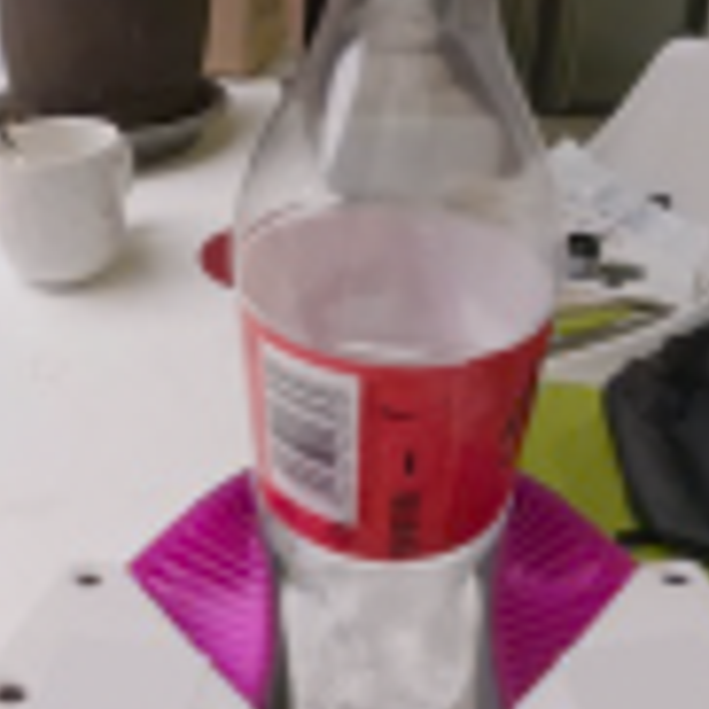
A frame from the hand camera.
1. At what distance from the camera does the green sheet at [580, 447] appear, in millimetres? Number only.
733
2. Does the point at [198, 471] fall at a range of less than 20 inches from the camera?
yes
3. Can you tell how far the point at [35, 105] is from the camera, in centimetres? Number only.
55.6
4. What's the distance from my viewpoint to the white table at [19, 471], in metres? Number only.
0.285
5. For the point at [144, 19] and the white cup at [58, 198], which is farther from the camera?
point at [144, 19]
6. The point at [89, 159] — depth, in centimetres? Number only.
36.6
